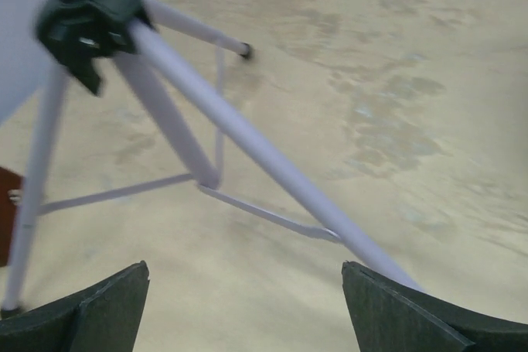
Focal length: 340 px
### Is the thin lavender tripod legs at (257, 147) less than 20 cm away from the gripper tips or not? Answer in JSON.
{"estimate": true}

